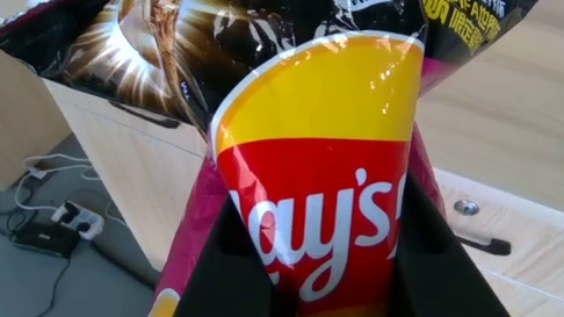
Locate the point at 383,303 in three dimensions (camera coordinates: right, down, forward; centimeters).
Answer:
(2.1, 3.0, 7.7)

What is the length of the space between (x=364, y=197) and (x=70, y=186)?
5.746 feet

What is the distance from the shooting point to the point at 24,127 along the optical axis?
1.54m

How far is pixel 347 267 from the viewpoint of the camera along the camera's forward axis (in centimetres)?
7.4

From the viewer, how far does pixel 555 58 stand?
1.812 feet

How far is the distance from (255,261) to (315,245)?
1.5cm

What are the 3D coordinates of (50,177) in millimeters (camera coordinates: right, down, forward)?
(-965, 78, 1612)

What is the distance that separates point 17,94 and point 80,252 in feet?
2.11

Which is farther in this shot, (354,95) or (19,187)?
(19,187)

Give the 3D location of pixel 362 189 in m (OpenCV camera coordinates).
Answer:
(0.015, 0.006, 0.071)

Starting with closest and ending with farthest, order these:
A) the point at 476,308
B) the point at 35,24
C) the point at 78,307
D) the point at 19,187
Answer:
1. the point at 476,308
2. the point at 35,24
3. the point at 78,307
4. the point at 19,187

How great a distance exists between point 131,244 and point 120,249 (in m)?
0.04

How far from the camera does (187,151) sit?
0.62 metres

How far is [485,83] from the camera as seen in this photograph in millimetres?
509

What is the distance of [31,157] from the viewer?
5.343 feet

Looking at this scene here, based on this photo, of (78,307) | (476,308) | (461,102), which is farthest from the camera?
(78,307)

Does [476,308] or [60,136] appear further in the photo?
[60,136]

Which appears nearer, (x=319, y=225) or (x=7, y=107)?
(x=319, y=225)

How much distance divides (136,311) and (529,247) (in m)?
1.20

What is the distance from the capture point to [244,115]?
0.235 ft

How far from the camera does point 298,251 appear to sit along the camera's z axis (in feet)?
0.24

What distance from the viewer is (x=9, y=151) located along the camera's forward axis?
1.53 meters
